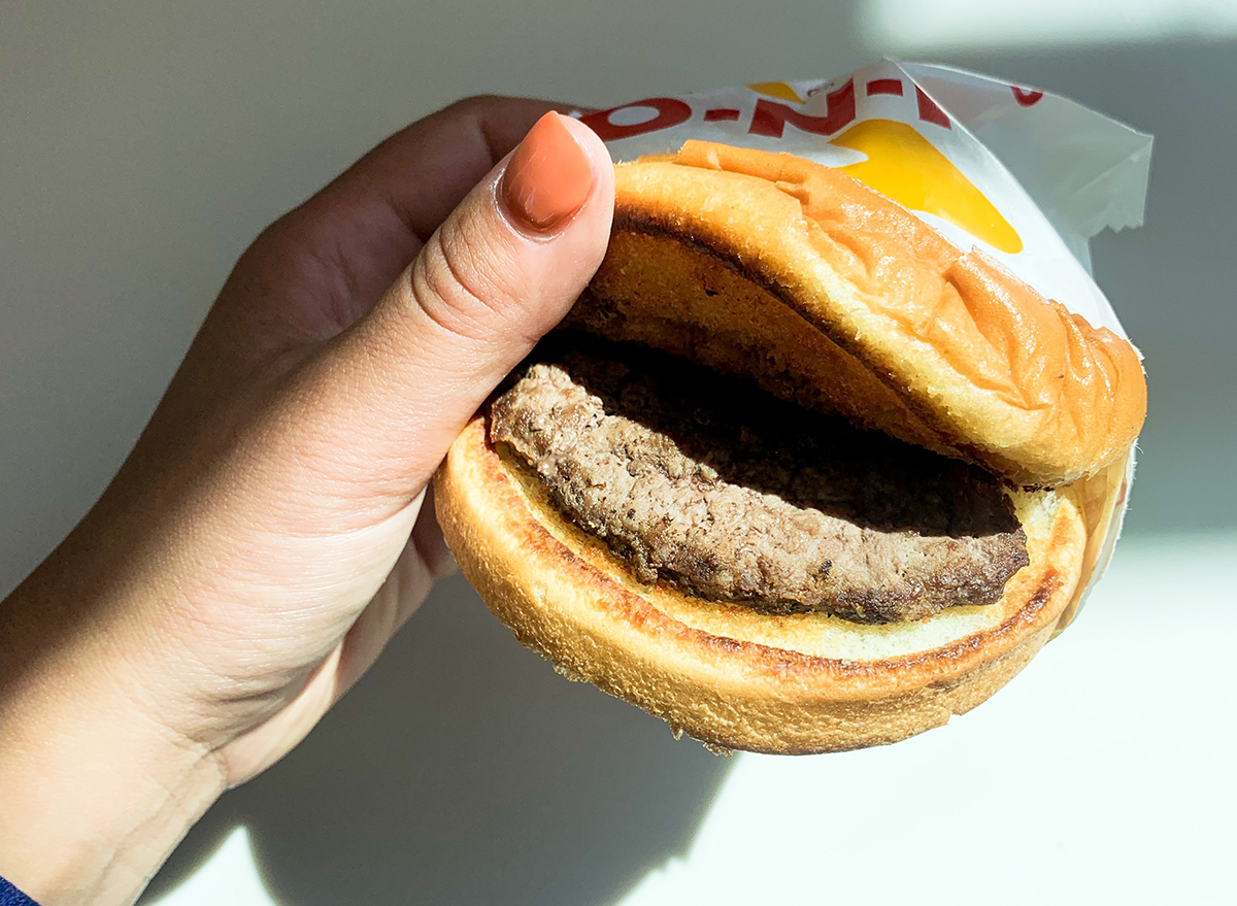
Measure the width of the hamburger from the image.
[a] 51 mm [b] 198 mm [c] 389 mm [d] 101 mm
d
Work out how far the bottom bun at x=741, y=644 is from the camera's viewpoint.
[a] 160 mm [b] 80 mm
a
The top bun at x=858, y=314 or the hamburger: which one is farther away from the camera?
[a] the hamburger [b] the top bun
a
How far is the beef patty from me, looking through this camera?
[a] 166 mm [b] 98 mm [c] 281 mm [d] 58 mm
a
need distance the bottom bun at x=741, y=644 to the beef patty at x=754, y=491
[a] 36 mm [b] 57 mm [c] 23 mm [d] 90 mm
c
